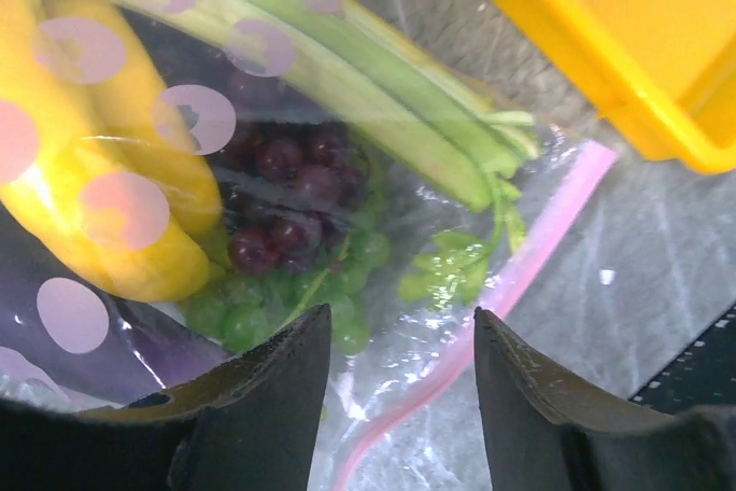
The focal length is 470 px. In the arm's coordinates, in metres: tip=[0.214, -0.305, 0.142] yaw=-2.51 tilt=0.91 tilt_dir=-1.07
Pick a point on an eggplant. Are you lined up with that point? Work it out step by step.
Eggplant: pixel (31, 334)
Where the gripper would land if lowered straight down: (379, 294)
Error right in the picture ≈ -0.123 m
Error up in the picture ≈ -0.008 m
Picture right, in the arm's axes = (cos(yaw), sin(yaw)) = (cos(-2.51), sin(-2.51)) = (-0.807, -0.590)
Picture up, in the arm's axes = (-sin(yaw), cos(yaw)) = (0.590, -0.807)
Move = error right * picture right + error up * picture up = -0.123 * (-0.807, -0.590) + (-0.008) * (0.590, -0.807) = (0.095, 0.079) m
Target = tip + move = (0.214, -0.305) + (0.095, 0.079) = (0.309, -0.226) m
Distance to move = sqrt(0.095^2 + 0.079^2) = 0.124 m
Lined up (within 0.02 m)? 0.124 >= 0.02, so no
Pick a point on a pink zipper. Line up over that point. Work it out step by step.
Pink zipper: pixel (505, 285)
Where the gripper would land if lowered straight down: (379, 294)
Error right in the picture ≈ 0.059 m
Error up in the picture ≈ 0.006 m
Picture right, in the arm's axes = (cos(yaw), sin(yaw)) = (cos(-2.51), sin(-2.51)) = (-0.807, -0.590)
Picture up, in the arm's axes = (-sin(yaw), cos(yaw)) = (0.590, -0.807)
Move = error right * picture right + error up * picture up = 0.059 * (-0.807, -0.590) + 0.006 * (0.590, -0.807) = (-0.044, -0.040) m
Target = tip + move = (0.214, -0.305) + (-0.044, -0.040) = (0.170, -0.345) m
Distance to move = sqrt((-0.044)^2 + (-0.040)^2) = 0.059 m
Lined up already (within 0.02 m)? 0.059 >= 0.02, so no
